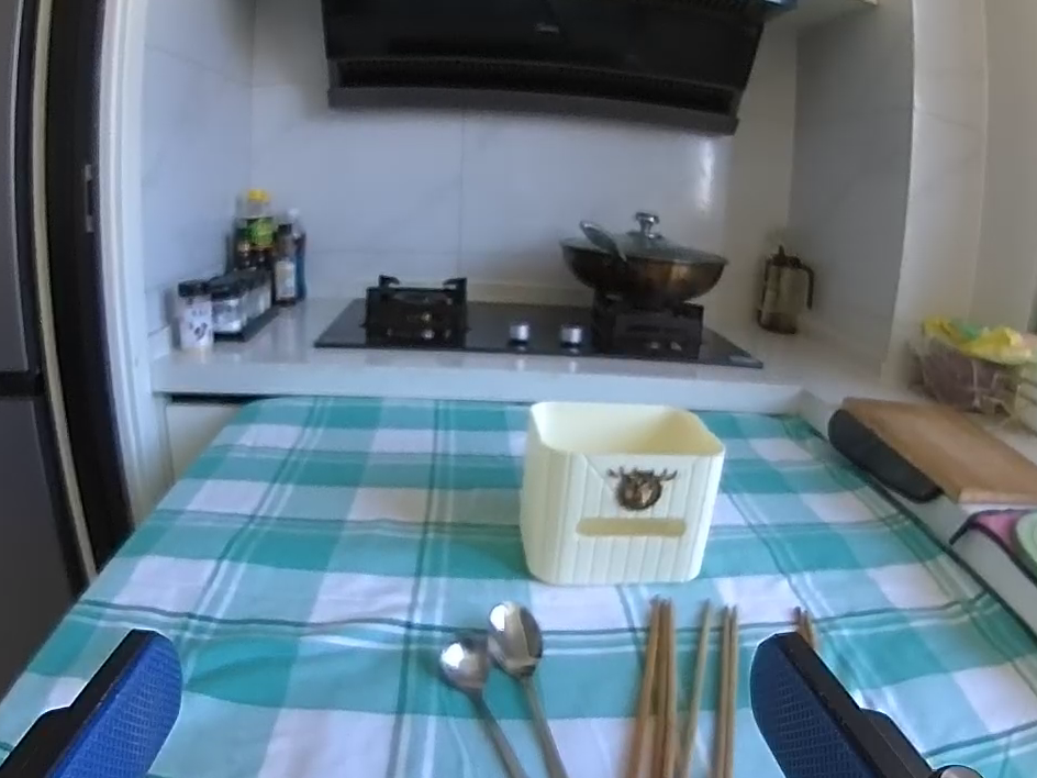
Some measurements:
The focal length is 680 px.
Say whether the wok at 643,269 appears up or down from the cream utensil box at 619,492 in the image. -> Up.
Tell me: is the wok at 643,269 closer to or farther from the camera than the cream utensil box at 619,492? -> Farther.
Does the cream utensil box at 619,492 span more than 10 inches in width? Reply YES or NO. -> NO.
